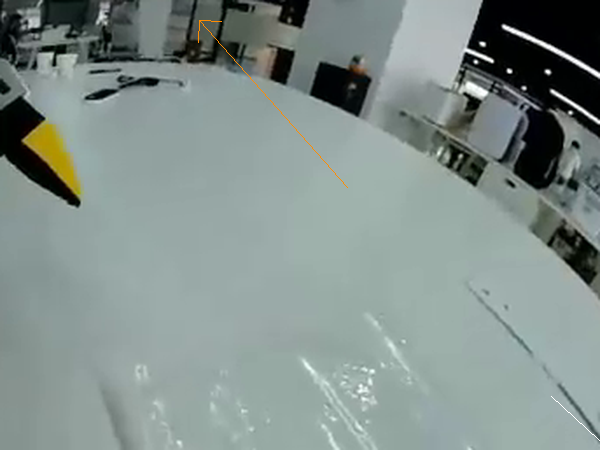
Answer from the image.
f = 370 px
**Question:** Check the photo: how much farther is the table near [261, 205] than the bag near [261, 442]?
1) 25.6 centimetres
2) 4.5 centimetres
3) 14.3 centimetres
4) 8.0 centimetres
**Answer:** 1

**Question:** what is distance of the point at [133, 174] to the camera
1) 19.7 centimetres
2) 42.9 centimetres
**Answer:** 2

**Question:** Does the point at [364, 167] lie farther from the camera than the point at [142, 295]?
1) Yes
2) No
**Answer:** 1

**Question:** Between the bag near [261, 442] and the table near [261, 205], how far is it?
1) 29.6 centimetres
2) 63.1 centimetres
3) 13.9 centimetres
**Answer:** 1

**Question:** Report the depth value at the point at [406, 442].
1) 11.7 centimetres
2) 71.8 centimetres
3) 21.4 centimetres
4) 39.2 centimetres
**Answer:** 3

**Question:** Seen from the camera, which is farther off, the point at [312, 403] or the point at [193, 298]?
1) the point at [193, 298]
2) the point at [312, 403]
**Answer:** 1

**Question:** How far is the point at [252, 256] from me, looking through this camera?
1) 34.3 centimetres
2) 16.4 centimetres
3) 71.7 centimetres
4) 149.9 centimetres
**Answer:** 1

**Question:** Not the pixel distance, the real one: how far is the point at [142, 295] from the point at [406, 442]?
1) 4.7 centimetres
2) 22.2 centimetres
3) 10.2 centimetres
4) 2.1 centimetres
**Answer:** 2

